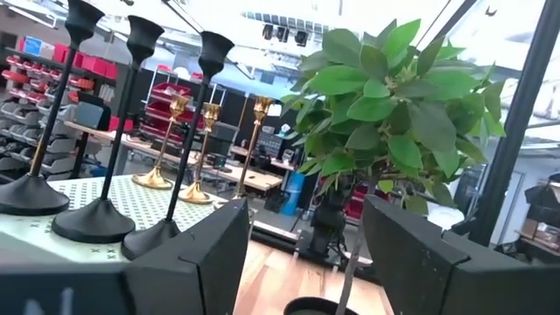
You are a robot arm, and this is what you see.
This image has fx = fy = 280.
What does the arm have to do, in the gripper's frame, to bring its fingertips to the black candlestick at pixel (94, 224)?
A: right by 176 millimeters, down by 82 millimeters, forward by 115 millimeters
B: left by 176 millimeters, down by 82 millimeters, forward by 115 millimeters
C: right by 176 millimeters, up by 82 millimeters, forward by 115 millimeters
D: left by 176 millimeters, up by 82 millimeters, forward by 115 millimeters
B: left by 176 millimeters, down by 82 millimeters, forward by 115 millimeters
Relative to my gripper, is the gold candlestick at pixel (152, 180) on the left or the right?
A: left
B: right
A: left
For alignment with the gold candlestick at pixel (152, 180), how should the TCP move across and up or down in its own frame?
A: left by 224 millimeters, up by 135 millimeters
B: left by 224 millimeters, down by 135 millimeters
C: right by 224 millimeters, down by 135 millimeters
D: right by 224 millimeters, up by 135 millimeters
B: left by 224 millimeters, down by 135 millimeters
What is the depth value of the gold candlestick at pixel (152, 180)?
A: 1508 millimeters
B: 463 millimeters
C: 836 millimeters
B: 463 millimeters
